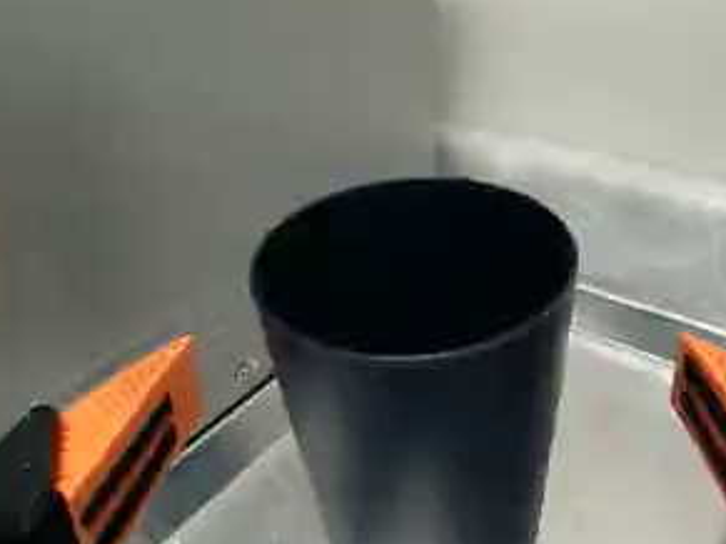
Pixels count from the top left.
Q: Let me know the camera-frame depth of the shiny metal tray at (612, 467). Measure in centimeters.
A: 29.7 centimeters
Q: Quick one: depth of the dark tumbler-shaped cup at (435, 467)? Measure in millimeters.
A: 150 millimeters
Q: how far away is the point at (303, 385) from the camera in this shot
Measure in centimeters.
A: 14.8 centimeters
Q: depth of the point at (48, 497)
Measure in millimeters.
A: 118 millimeters
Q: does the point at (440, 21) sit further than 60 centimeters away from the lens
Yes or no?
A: no
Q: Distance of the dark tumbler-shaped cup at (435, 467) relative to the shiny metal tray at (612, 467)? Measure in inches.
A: 7.4 inches
